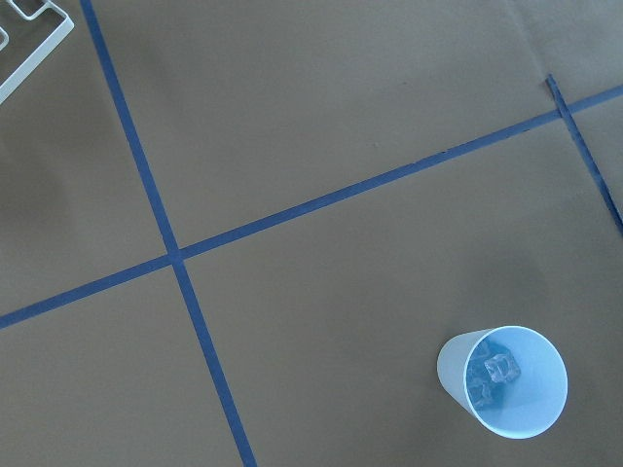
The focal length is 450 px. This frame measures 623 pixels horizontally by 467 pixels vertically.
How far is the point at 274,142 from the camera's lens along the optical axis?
1.369 feet

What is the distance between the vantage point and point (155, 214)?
1.303 ft

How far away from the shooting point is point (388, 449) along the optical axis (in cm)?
38.2

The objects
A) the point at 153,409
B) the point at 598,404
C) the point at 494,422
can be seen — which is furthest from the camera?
the point at 598,404

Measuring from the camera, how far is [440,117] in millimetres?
436

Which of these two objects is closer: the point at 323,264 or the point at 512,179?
the point at 323,264

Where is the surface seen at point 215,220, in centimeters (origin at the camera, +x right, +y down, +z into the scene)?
(-8.5, -1.4, 40.1)

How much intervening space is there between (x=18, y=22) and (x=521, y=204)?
0.493 meters

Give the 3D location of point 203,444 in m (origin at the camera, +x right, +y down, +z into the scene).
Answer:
(-0.088, 0.170, 0.370)

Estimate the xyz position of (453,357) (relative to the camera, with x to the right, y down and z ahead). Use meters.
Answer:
(0.110, 0.095, 0.355)

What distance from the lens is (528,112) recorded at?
445 mm

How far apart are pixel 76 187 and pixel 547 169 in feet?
1.428

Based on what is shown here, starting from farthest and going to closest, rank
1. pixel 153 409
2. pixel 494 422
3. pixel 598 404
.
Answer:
pixel 598 404 > pixel 153 409 > pixel 494 422

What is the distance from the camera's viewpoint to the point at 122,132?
406mm

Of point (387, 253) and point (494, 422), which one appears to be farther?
point (387, 253)

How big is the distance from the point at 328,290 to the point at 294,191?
95 millimetres

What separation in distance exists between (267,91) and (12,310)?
290 millimetres

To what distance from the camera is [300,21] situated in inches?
17.32

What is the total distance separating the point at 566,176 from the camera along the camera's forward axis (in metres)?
0.437

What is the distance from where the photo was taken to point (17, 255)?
381 millimetres

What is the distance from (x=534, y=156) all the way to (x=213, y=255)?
12.55 inches

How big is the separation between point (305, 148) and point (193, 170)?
10.3cm

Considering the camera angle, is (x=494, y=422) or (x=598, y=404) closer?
(x=494, y=422)
